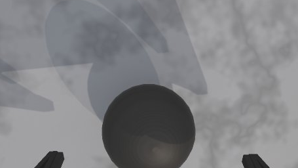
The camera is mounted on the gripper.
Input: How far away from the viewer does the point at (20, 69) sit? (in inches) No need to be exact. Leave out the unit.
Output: 5
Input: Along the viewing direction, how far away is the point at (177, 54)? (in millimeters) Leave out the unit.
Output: 139
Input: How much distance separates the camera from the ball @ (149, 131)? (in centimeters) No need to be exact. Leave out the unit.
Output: 10
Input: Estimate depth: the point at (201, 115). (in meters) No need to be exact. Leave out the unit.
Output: 0.15
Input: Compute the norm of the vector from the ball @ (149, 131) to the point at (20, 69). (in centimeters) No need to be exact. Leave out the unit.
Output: 7
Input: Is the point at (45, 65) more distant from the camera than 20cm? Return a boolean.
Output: false
